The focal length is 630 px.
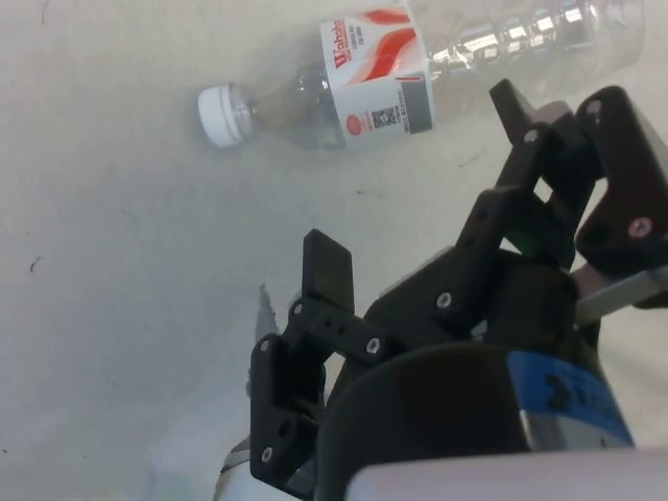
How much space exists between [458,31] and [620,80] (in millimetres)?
147

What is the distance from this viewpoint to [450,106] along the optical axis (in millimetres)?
322

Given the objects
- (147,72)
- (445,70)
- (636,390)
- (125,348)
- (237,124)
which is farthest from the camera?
(636,390)

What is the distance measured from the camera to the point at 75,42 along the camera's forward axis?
1.153 ft

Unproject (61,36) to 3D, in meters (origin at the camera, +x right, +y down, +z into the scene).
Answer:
(-0.150, -0.123, 0.349)

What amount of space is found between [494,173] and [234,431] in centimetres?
30.4

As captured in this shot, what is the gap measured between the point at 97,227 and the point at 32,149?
63 millimetres

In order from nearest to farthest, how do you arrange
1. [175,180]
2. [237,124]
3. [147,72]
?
[237,124], [147,72], [175,180]

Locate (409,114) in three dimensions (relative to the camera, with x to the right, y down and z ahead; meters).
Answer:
(0.037, -0.075, 0.322)

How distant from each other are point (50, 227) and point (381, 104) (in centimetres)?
24.1

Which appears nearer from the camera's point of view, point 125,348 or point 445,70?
point 445,70

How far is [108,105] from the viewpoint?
0.375 meters

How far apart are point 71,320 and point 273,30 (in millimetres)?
262

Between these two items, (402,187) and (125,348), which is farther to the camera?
(125,348)

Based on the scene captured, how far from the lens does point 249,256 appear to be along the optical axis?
449 millimetres

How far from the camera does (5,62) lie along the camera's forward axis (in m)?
0.355

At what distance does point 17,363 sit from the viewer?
0.492m

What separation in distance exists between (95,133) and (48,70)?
42 mm

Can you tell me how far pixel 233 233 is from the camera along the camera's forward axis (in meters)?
0.436

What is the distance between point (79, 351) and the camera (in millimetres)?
490

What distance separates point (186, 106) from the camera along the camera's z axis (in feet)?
1.241

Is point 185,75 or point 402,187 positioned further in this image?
point 402,187

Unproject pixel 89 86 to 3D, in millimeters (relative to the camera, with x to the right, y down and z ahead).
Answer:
(-141, -101, 366)
